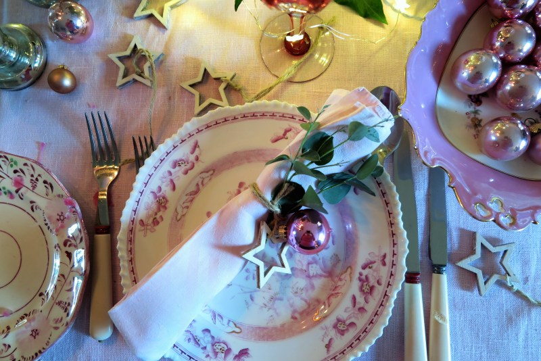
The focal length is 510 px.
What does the shiny pink ornament at <504, 138> measure across? Roughly is fine.
4 centimetres.

width check, the pink glass bauble at <476, 71> vs 8.1 centimetres: is it wider
(yes/no)
No.

how long is the thing, the eucalyptus sprig at <322, 159>
Roughly is fine.
11 centimetres.

